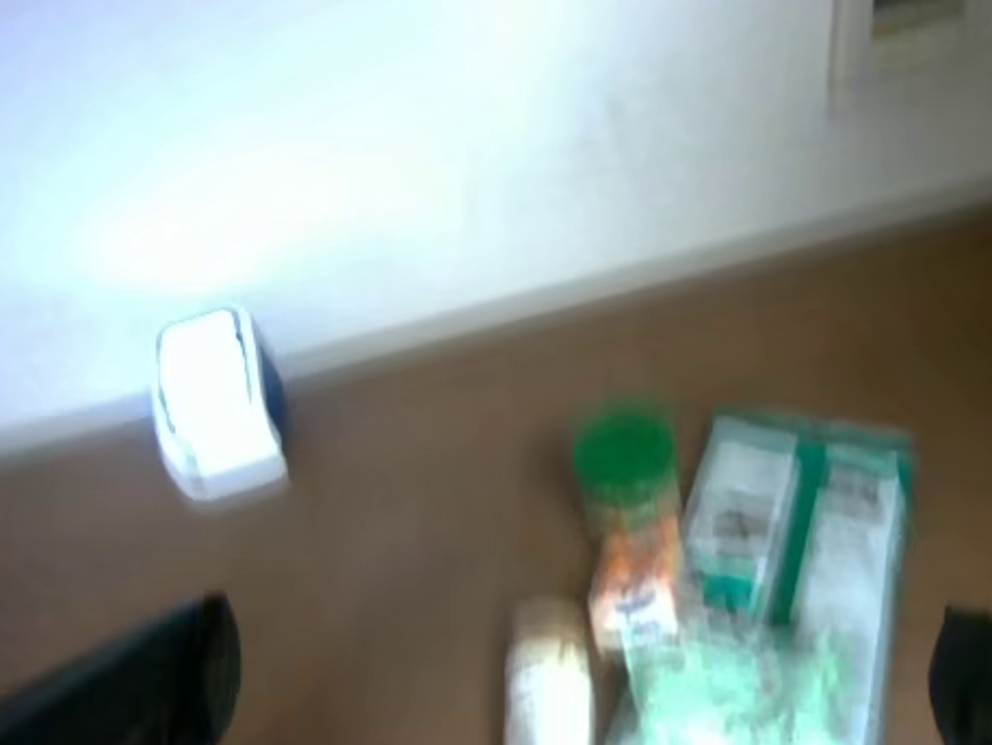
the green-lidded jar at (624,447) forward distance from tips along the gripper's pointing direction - 31.7 cm
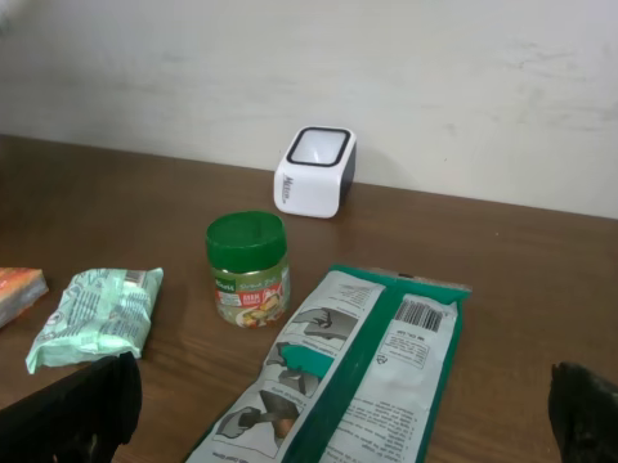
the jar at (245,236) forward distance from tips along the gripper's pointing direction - 23.3 cm
